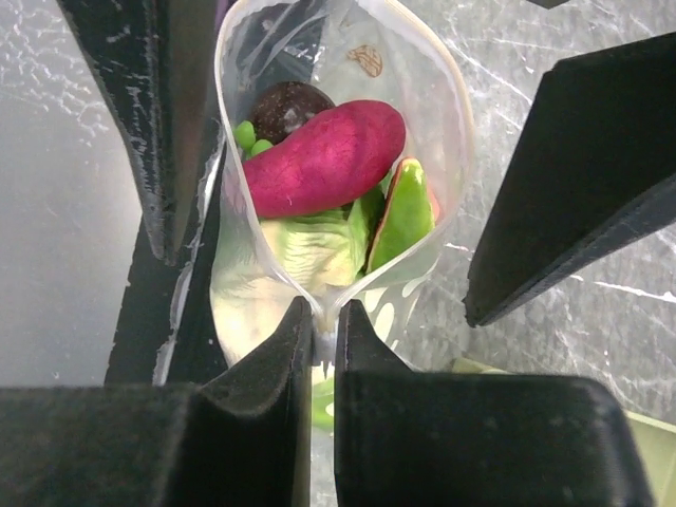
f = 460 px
What is the depth value of the surface at 650,227?
9.7 cm
If I'm looking through this camera, how far away is the surface at 353,184?
24.1 cm
Checking: how far is the surface at 277,276 from my camera right now?
21.4 cm
How far does the surface at 354,329 lie from the point of view of this shot?
11.1 cm
Depth reading at the surface at 173,370?
42.8 cm
Looking at this photo, what's the depth of the surface at 109,135?
42.2 cm
the depth at the surface at 69,245?
42.0 cm
